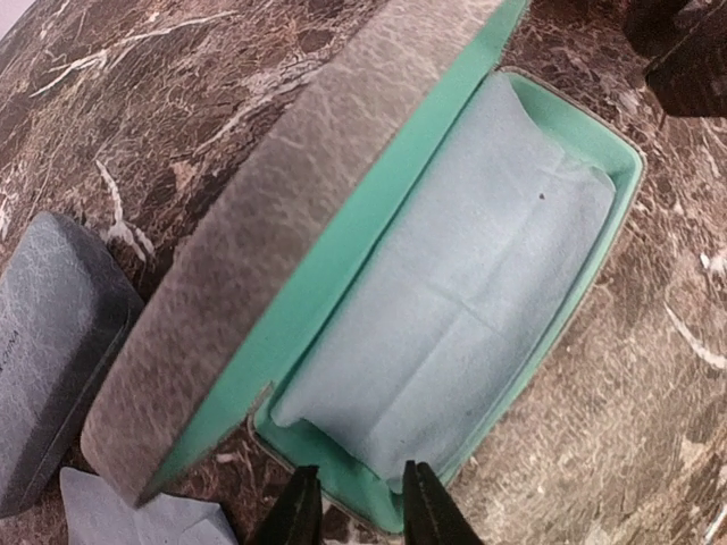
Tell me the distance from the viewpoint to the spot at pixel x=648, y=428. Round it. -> ~11 centimetres
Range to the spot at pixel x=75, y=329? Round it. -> ~11 centimetres
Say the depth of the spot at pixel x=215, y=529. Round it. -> ~12 centimetres
